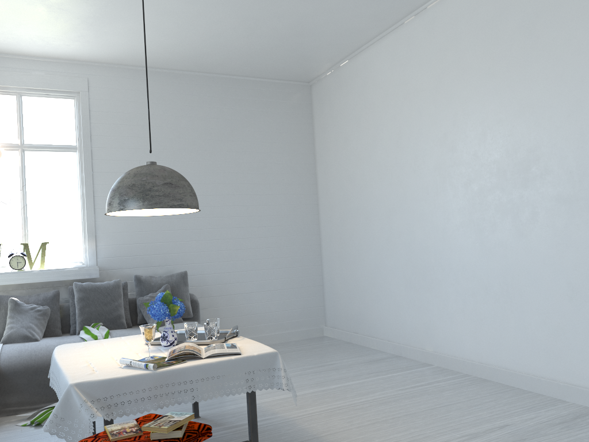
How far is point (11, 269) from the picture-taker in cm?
551

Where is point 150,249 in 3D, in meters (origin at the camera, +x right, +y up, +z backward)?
(-1.80, -0.24, -6.37)

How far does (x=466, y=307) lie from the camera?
16.0 ft

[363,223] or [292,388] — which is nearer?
[292,388]

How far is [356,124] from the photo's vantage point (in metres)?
6.43

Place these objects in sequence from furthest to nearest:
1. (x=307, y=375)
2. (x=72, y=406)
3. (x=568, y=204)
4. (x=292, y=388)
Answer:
(x=307, y=375)
(x=568, y=204)
(x=292, y=388)
(x=72, y=406)

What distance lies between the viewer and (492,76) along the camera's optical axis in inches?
176

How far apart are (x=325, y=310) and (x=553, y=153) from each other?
4.12 metres

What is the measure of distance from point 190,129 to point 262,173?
113 cm

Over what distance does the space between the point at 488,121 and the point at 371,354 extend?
2925 mm

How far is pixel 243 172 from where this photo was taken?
22.8 ft

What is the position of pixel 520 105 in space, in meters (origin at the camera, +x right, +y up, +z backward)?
(1.87, 1.03, -4.22)

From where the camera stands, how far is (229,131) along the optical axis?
691 cm

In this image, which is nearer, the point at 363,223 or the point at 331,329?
the point at 363,223

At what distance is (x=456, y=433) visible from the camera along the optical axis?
3.41 m

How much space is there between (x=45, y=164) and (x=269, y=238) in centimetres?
293

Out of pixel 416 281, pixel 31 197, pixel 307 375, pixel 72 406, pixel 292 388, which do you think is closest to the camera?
pixel 72 406

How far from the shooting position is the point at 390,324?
19.6 feet

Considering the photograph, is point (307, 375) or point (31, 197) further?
point (31, 197)

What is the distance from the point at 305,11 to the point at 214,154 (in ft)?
7.71

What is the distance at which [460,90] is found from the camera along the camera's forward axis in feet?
15.8

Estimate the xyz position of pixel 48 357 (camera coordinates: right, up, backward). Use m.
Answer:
(-2.24, -1.16, -4.63)

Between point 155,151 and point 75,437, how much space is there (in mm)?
4488
